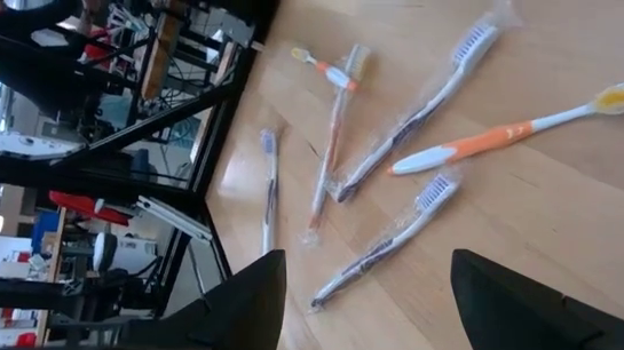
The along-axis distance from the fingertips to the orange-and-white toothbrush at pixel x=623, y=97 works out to 3.2 in.
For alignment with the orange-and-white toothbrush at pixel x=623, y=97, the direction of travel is right.
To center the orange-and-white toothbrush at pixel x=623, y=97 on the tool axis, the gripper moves 4.8 in right and 1.6 in up.
